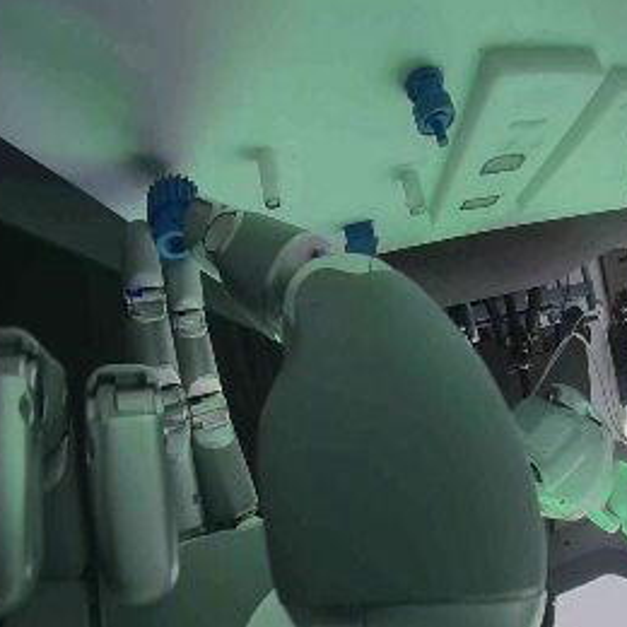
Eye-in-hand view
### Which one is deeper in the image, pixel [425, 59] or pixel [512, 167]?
pixel [512, 167]

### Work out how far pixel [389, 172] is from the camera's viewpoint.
6.3 in

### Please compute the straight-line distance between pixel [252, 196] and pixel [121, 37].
3.6 in

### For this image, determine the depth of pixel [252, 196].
6.0 in

